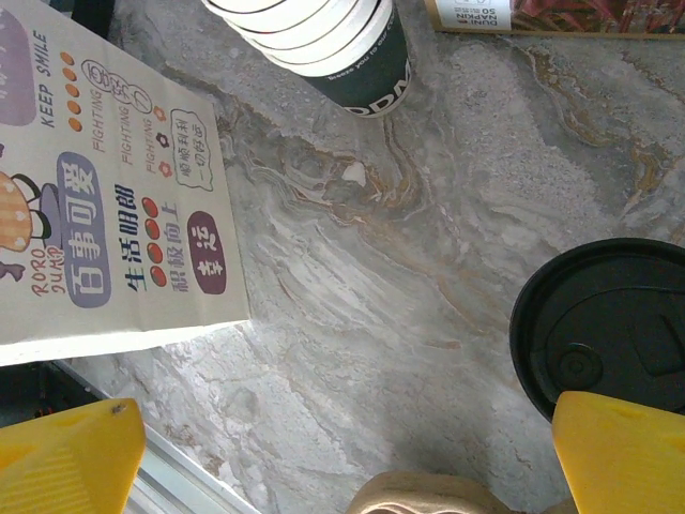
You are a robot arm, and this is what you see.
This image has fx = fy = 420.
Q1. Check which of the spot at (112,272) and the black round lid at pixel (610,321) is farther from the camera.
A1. The spot at (112,272).

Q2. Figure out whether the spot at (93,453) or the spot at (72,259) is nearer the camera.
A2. The spot at (93,453).

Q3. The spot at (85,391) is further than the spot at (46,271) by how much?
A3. 21.6 centimeters.

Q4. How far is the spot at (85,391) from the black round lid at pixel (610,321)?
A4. 47.6 centimeters.

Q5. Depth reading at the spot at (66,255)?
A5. 22.8 centimeters.

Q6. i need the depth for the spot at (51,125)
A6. 24.3 centimeters.

